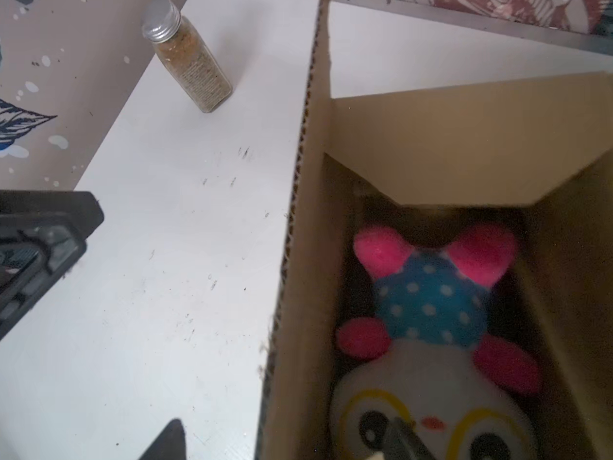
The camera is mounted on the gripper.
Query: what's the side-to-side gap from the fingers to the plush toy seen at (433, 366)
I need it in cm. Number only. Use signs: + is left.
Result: -9.3
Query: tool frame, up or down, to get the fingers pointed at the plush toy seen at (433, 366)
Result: down
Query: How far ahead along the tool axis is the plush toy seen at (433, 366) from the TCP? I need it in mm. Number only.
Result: 89
